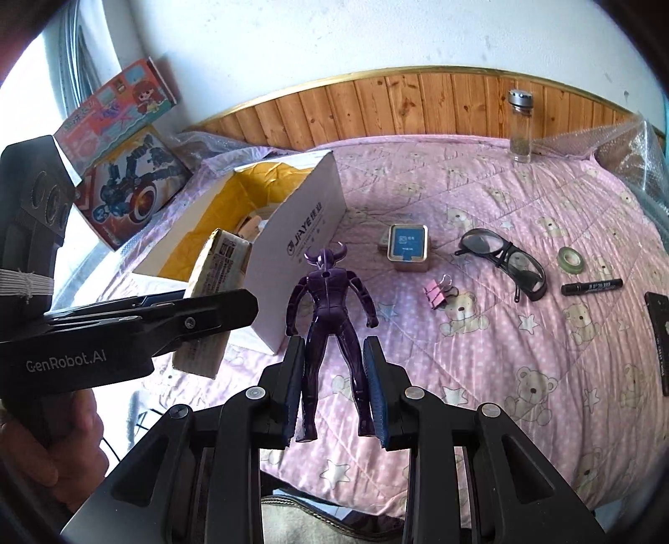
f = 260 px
If I'm looking through this camera, how far away is the point at (184, 192) in centimetres?
The depth is 78.7 cm.
The point at (236, 170) is how far from the camera in centimetres?
Looks like 47.6 cm.
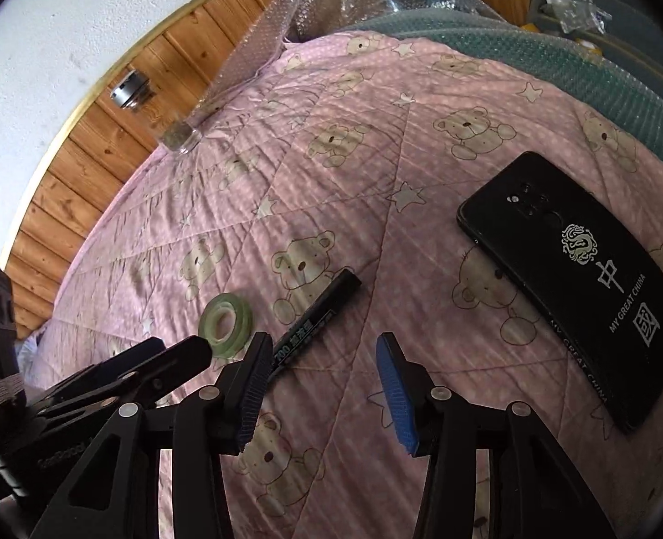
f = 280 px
If I'm looking through this camera, how far away is the point at (481, 198) in centimetres?
The depth is 15.1 cm.
The point at (271, 168) is how far from the camera in centimetres?
Looks like 26.3 cm.
